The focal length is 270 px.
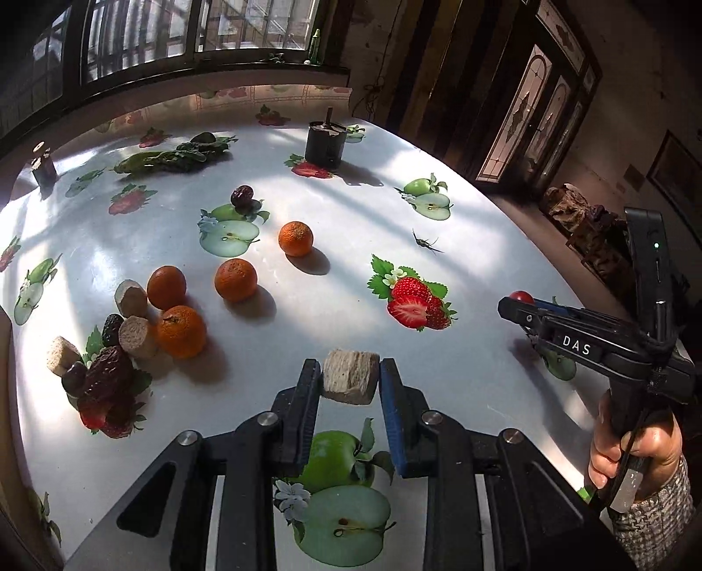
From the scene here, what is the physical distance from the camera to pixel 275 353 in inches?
7.00

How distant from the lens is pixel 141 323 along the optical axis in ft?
0.47

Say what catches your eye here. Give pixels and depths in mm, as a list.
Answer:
- table (461,272): 275 mm

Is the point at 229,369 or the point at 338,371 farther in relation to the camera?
the point at 229,369

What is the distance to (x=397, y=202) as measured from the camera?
0.34 m

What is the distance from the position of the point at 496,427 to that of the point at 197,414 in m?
0.21

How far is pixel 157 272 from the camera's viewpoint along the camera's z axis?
161 millimetres

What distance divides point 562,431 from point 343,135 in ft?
1.49

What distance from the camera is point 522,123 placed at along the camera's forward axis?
189.0 cm

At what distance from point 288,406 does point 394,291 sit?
0.548 ft

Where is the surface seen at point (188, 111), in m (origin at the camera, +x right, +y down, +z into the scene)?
(-0.347, -0.398, 0.402)

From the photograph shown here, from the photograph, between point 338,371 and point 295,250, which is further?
point 295,250

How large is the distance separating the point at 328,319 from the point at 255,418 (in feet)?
0.43

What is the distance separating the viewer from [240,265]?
0.19 meters

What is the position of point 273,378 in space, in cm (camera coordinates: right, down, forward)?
(-5.0, 5.4, 16.6)

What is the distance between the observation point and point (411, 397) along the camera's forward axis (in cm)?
9.2

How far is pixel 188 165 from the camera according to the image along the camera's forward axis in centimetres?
30.1

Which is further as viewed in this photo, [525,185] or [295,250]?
[525,185]
